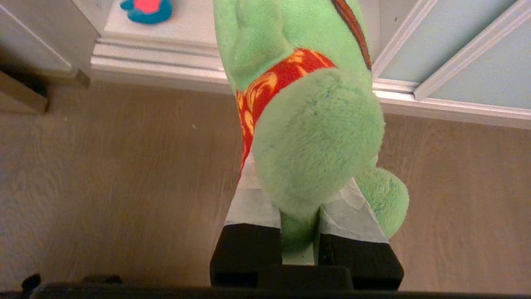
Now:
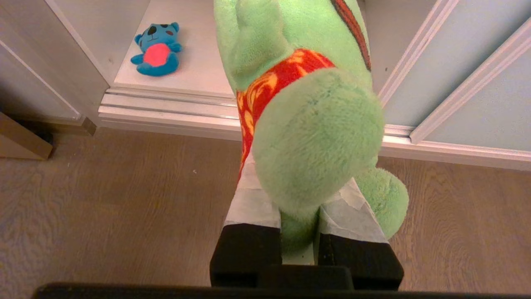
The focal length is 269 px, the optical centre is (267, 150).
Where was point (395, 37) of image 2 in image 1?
out of view
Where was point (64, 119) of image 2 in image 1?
[56, 71]
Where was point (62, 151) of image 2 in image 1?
[58, 105]
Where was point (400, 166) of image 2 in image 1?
[400, 123]
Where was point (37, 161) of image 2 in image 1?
[33, 115]
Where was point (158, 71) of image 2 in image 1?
[151, 18]
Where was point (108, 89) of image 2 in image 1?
[98, 38]
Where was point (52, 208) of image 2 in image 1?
[55, 161]
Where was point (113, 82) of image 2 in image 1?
[103, 30]
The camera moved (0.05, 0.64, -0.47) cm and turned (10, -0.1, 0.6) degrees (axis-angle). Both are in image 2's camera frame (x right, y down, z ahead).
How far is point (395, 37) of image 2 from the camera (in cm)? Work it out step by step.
In image 1: out of view, so can't triangulate
Depth ≈ 66.3 cm
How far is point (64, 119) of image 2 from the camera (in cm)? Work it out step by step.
In image 1: (56, 71)
Lens distortion: small
With the camera's turn undone = (56, 71) rotated by (-10, 0.1, -0.6) degrees = (63, 122)
Disparity in y = 122 − 119 = 3 px, too small to triangulate
Depth ≈ 74.6 cm
